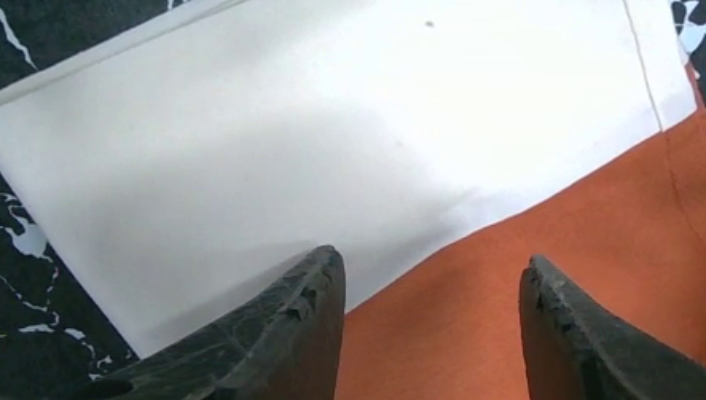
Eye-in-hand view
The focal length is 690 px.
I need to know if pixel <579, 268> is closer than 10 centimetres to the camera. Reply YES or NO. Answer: NO
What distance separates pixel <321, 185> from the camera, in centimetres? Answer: The camera is 15.3 centimetres from pixel <321, 185>.
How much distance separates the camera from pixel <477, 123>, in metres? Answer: Pixel <477, 123> sits about 0.161 metres away.
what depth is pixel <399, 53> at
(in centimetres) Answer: The camera is 14.9 centimetres from pixel <399, 53>.
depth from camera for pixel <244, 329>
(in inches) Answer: I'd estimate 4.0 inches.
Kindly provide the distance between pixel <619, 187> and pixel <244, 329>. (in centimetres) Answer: Around 12.0 centimetres, point to point.
